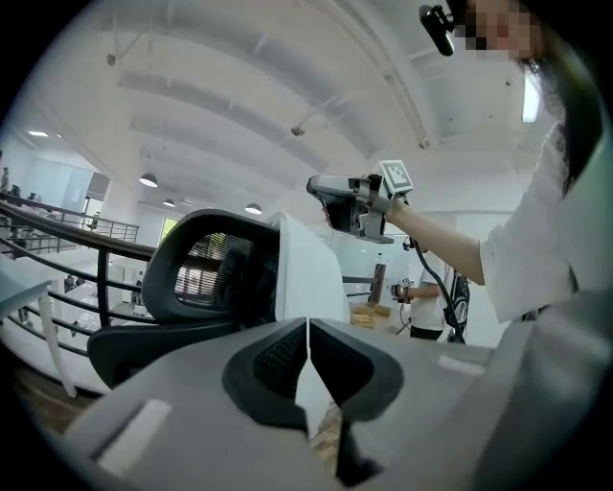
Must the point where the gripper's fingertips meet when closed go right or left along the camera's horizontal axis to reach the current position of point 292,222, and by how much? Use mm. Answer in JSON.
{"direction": "left", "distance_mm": 31}

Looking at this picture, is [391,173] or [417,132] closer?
[391,173]

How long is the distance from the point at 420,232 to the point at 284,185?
4816 millimetres

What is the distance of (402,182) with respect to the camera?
22.7 centimetres

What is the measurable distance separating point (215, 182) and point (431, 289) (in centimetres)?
593.3

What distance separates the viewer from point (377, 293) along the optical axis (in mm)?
2250

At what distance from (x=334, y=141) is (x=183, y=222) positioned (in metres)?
3.486

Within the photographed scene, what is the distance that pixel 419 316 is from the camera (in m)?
0.936

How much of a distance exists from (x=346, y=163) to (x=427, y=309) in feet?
11.739

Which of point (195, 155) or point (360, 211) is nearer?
point (360, 211)

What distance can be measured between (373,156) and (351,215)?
352.8cm

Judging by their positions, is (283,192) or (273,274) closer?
(273,274)

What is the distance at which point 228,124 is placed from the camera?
2366 millimetres

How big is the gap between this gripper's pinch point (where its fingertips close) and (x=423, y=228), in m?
0.254

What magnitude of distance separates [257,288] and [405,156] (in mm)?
3454

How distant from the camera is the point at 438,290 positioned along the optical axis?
2.776 feet

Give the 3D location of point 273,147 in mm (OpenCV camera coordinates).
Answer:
(-846, -2403, 3049)

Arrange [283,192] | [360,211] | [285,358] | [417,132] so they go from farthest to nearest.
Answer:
[283,192] → [417,132] → [360,211] → [285,358]

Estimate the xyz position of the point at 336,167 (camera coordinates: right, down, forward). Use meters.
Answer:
(0.756, -2.112, 3.543)

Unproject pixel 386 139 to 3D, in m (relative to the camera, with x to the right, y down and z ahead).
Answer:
(1.558, -2.133, 2.289)

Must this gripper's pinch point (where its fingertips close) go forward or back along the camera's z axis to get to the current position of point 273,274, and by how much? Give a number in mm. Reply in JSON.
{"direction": "forward", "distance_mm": 105}

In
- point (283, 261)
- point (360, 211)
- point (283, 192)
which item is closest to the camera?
point (283, 261)

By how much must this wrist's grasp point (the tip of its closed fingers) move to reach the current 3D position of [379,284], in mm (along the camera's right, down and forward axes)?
(1207, 597, 2162)

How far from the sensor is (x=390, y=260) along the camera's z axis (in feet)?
12.799

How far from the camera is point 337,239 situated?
17.172 ft

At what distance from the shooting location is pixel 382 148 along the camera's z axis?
8.321ft

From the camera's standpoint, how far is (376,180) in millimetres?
231
